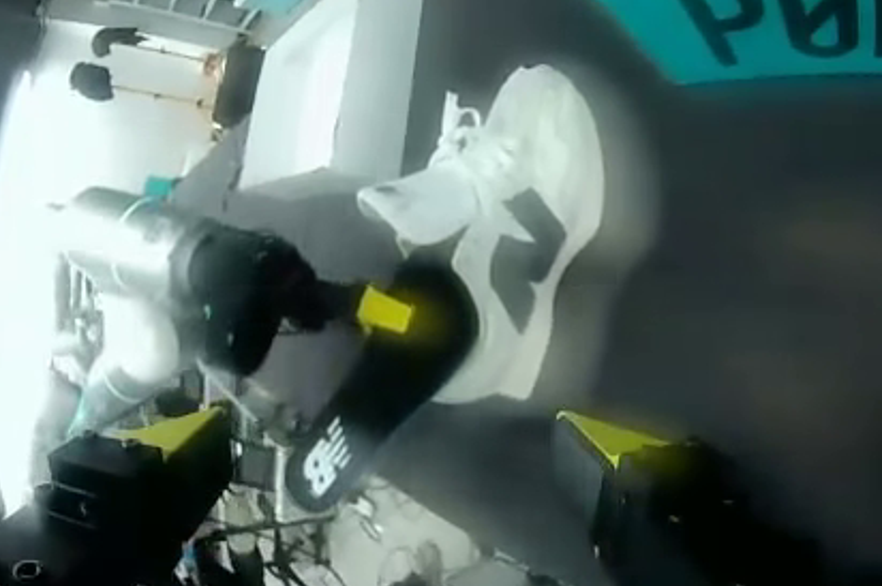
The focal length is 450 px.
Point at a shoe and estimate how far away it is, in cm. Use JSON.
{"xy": [512, 184], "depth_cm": 31.9}
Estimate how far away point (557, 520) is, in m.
0.320
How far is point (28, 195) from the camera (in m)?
3.297
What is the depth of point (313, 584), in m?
2.119
